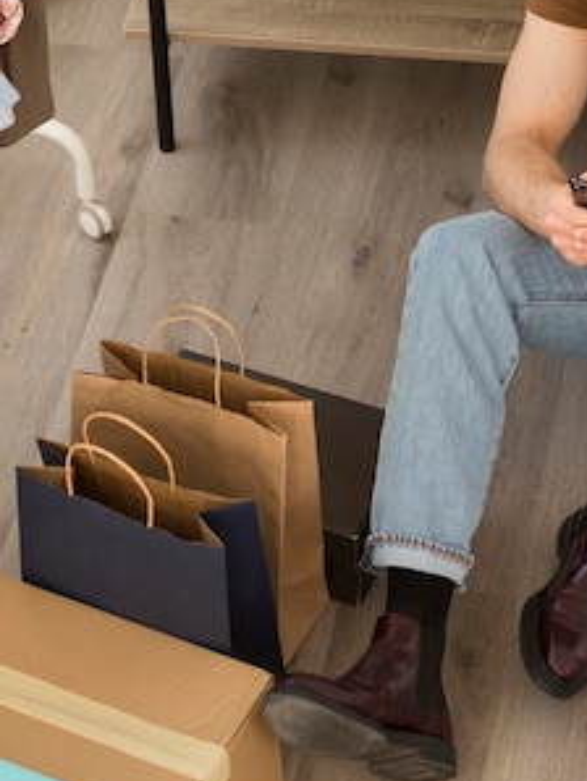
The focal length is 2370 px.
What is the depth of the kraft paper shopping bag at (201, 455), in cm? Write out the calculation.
Edge pixels: (77, 372), (319, 617)
Real span ~ 34.9 cm
Span in pixels = sqrt((319 - 77)**2 + (617 - 372)**2) = 344 px
Distance = focal length * real span / span in pixels = 2370 * 34.9 / 344 = 240.4 cm
